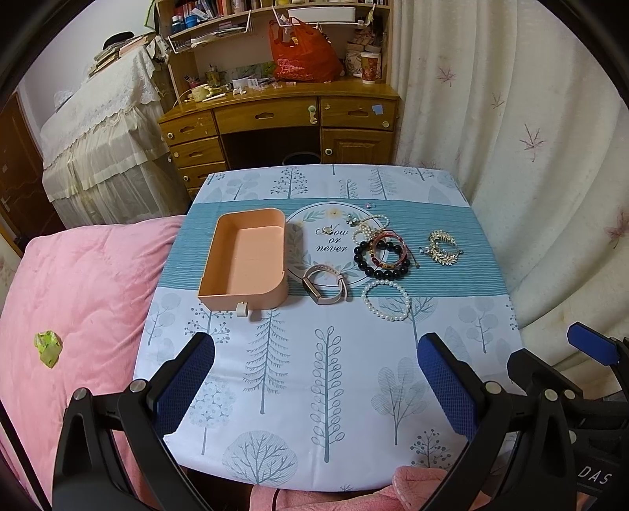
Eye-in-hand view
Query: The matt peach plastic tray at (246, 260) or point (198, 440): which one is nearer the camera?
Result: point (198, 440)
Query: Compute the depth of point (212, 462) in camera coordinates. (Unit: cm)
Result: roughly 22.8 cm
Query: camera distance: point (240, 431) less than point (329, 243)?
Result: yes
